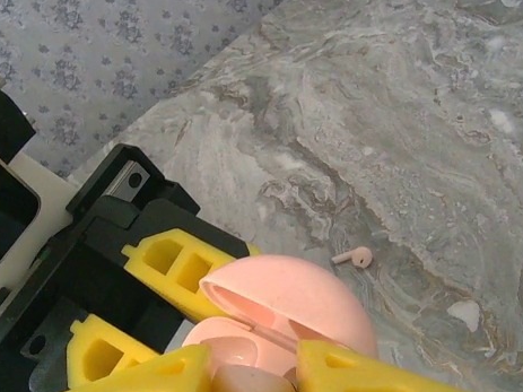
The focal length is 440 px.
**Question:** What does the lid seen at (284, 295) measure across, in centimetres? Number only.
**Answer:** 1.9

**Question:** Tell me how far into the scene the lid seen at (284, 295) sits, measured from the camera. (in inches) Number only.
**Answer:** 3.9

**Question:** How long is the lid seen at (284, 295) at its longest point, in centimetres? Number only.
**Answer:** 4.0

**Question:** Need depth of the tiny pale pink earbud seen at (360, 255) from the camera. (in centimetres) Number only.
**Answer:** 34.3

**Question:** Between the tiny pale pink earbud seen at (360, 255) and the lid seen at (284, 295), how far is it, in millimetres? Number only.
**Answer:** 257

